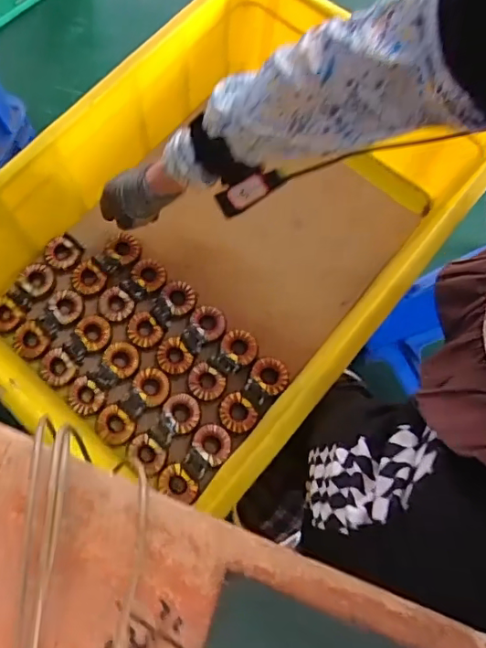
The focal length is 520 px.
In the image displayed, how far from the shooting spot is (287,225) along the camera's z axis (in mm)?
707

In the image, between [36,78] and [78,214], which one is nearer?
[78,214]

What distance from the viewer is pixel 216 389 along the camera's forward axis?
670 mm

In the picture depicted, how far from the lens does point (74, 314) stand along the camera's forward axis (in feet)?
2.212

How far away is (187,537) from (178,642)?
38mm

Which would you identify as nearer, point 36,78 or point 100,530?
point 100,530

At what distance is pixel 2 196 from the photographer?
0.556 m

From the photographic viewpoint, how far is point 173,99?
0.737m

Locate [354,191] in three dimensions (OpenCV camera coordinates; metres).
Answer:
(0.144, -0.175, 0.686)

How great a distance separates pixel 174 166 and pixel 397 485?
323 mm

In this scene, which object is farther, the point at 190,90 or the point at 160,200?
the point at 190,90

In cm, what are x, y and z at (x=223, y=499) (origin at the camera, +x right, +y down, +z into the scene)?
(-2.0, 15.3, 48.9)

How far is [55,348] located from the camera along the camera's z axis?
0.667 m

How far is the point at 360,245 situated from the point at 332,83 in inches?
14.58

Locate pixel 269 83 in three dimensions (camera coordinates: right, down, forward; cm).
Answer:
(2.1, -19.5, 40.9)

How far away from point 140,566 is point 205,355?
0.458 m

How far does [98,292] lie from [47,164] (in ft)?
0.605

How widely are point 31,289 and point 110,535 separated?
0.524 metres

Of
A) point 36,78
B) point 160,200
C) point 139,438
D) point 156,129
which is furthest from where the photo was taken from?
point 36,78

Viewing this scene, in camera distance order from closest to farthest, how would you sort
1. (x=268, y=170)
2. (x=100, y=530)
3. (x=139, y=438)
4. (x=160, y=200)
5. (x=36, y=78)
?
(x=100, y=530) → (x=268, y=170) → (x=160, y=200) → (x=139, y=438) → (x=36, y=78)

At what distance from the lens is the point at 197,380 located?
0.672 meters

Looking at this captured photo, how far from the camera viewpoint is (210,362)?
67.8 centimetres

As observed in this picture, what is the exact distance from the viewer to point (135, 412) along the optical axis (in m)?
0.656
